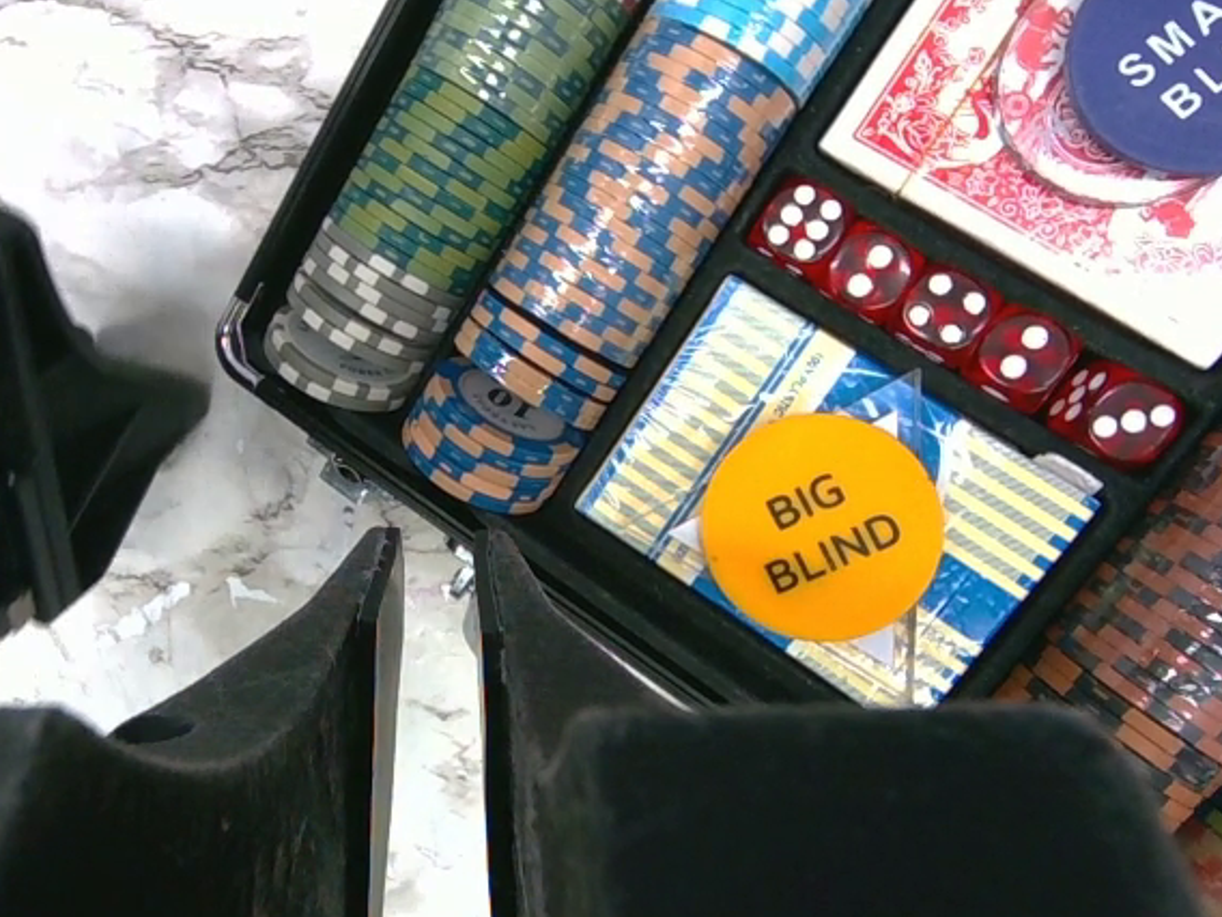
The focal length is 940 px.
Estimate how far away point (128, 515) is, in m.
0.244
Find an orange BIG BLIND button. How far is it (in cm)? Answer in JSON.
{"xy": [822, 526], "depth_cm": 19.6}
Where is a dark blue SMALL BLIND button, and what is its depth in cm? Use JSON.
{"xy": [1216, 9], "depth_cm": 17.3}
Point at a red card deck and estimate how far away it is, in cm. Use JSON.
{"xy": [1046, 158], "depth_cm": 18.9}
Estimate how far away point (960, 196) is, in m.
0.196
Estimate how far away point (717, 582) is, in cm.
20.4
